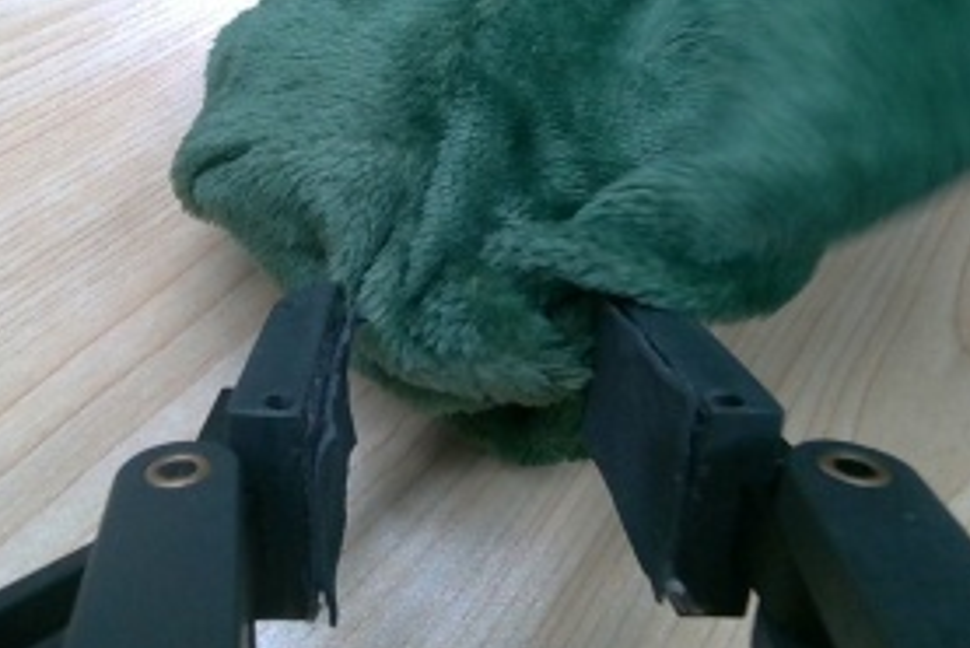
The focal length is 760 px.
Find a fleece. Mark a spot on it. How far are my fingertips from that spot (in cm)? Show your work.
Where the fingertips would meet: pixel (457, 352), depth ~ 11.4 cm
Fleece: pixel (579, 92), depth ~ 9.9 cm
Ahead = object depth - fingertip depth = 9.9 - 11.4 = -1.5 cm
Right of the fingertips ~ 1.5 cm
Down from the fingertips ~ -3.5 cm
Distance = sqrt(ahead**2 + right**2 + down**2) = sqrt((-1.5)**2 + 1.5**2 + (-3.5)**2) = 4.1 cm
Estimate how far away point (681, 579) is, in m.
0.077
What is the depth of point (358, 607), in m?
0.129
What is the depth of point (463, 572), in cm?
13.2
